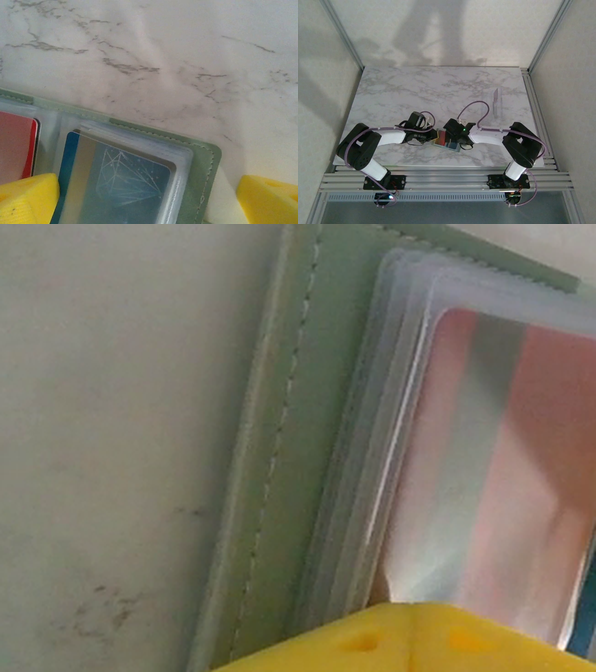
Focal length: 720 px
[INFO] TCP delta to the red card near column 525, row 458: 2 cm to the right, 2 cm up and 2 cm forward
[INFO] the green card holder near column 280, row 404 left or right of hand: left
